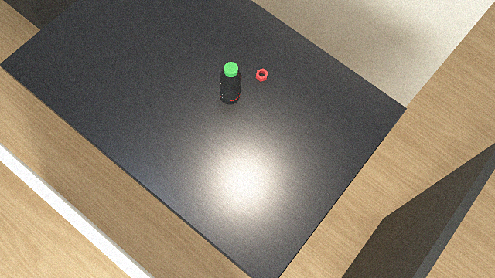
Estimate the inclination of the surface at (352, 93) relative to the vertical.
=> Approximately 90°
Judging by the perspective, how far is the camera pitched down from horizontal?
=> Approximately 68°
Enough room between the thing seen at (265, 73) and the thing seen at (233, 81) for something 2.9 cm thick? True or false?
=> True
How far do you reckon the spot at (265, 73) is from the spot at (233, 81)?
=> Approximately 13.8 cm
